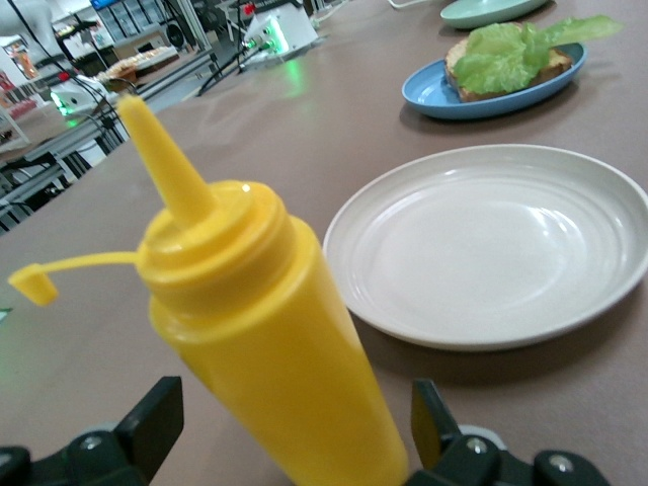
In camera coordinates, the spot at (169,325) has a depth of 3.7 in.
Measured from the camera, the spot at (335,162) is 17.9 in away.
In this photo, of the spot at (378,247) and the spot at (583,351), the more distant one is the spot at (378,247).
